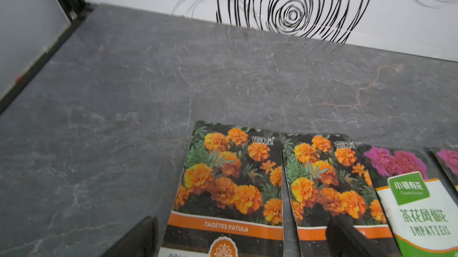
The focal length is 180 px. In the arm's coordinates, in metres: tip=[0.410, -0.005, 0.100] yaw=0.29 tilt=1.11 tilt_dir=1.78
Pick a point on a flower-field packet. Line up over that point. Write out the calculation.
Flower-field packet: at (224, 232)
Spot straight below the gripper: (224, 240)
Error right in the image ≈ -0.001 m
Error up in the image ≈ 0.007 m
Image right, in the arm's axes = (cos(yaw), sin(yaw)) = (cos(0.29), sin(0.29)) = (0.958, 0.286)
Image up, in the arm's axes = (-sin(yaw), cos(yaw)) = (-0.286, 0.958)
Move = error right * image right + error up * image up = -0.001 * (0.958, 0.286) + 0.007 * (-0.286, 0.958) = (-0.003, 0.006) m
New position = tip + move = (0.410, -0.005) + (-0.003, 0.006) = (0.407, 0.001) m
Length of the move = sqrt((-0.003)^2 + 0.006^2) = 0.007 m
Lined up already (within 0.02 m)? 0.007 < 0.02, so yes
